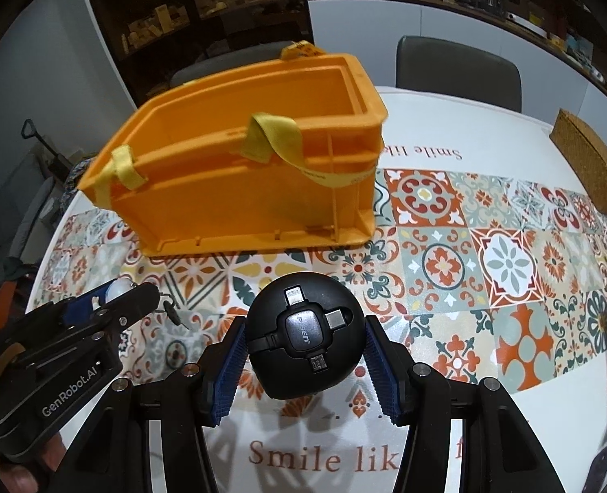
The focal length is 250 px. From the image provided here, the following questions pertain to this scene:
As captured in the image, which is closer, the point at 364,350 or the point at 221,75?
the point at 364,350

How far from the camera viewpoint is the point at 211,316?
23.9cm

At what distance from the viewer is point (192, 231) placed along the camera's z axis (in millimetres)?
261

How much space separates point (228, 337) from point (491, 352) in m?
0.235

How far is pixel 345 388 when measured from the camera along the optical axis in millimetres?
186

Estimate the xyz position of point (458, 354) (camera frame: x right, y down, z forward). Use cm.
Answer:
(14.3, 9.8, 18.3)

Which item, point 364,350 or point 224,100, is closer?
point 364,350

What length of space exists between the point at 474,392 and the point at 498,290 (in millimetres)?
210

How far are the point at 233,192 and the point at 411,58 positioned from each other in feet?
1.752

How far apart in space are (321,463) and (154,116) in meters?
0.450

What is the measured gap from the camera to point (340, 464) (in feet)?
0.486

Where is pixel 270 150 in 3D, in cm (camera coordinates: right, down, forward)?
(-2.1, -6.0, 14.9)

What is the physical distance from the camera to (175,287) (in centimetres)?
26.4

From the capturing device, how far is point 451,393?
6.2 centimetres

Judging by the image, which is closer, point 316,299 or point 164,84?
point 316,299

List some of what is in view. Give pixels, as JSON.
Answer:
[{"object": "black ball-shaped cable adapter", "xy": [304, 340]}]

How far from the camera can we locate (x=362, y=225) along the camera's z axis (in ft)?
0.794

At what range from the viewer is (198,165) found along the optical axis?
6.75 inches
